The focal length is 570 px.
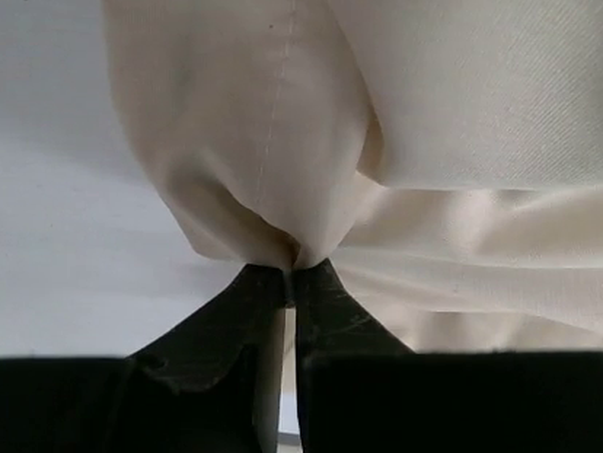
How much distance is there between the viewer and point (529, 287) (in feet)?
0.496

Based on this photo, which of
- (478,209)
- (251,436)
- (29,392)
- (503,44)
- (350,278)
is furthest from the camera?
(350,278)

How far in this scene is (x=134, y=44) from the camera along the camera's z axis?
115 millimetres

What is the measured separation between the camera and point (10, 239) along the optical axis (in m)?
0.175

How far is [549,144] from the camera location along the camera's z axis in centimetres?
10.9

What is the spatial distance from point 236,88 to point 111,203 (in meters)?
0.058

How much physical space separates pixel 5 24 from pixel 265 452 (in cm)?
9.9

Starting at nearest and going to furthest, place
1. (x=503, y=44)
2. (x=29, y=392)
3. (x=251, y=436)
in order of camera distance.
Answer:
(x=29, y=392) < (x=251, y=436) < (x=503, y=44)

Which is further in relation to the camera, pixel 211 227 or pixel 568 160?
pixel 211 227

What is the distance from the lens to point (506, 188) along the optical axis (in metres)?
0.119

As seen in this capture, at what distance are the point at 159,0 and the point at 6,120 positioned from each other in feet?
0.183

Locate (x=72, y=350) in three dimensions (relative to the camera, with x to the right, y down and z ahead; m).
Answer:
(-0.090, 0.048, 0.228)

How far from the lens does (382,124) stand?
115 millimetres

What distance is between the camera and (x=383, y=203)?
0.446ft

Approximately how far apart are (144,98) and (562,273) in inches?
4.39

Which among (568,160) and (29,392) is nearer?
(29,392)

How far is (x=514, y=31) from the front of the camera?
96mm

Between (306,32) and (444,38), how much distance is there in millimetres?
26

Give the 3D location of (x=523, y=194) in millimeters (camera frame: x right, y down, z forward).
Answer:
(51, -7, 128)

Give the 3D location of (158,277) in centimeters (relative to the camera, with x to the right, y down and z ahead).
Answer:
(-4.5, 1.6, 18.0)

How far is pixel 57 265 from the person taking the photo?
0.598ft

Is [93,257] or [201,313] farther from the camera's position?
[93,257]

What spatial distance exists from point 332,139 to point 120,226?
0.074 m
